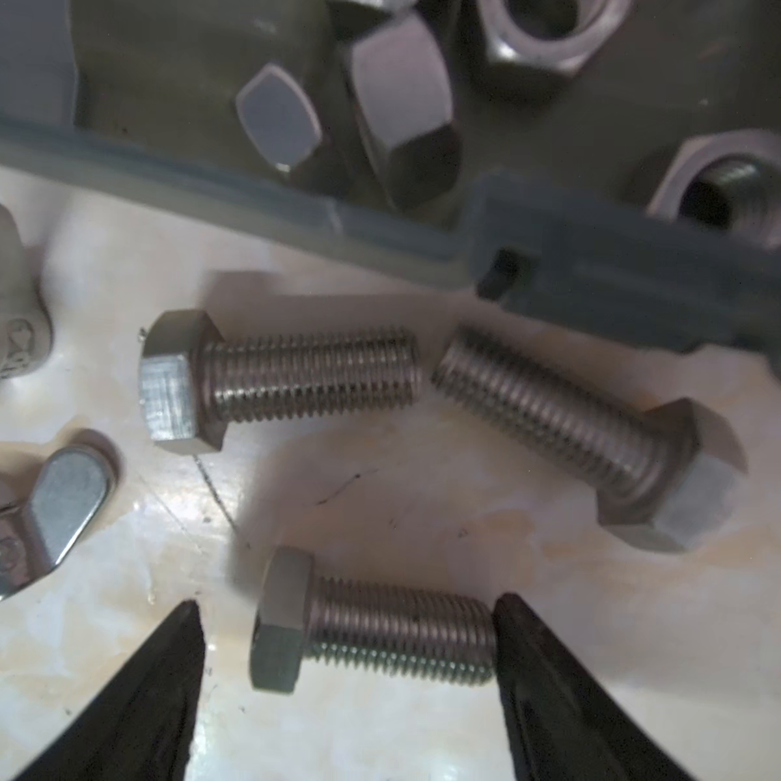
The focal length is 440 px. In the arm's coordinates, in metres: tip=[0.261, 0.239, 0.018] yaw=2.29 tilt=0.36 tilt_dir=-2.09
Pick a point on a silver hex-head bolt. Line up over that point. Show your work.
Silver hex-head bolt: at (369, 633)
Where the gripper would land: (355, 630)
Error right in the image ~ 0.004 m
Error up in the image ~ 0.003 m
Image right, in the arm's axes = (cos(yaw), sin(yaw)) = (cos(2.29), sin(2.29)) = (-0.659, 0.752)
Image up, in the arm's axes = (-sin(yaw), cos(yaw)) = (-0.752, -0.659)
Move = error right * image right + error up * image up = 0.004 * (-0.659, 0.752) + 0.003 * (-0.752, -0.659) = (-0.005, 0.001) m
New position = tip + move = (0.261, 0.239) + (-0.005, 0.001) = (0.256, 0.240) m
Length of the move = sqrt((-0.005)**2 + 0.001**2) = 0.005 m
Lined up already (within 0.02 m)? 0.005 < 0.02, so yes
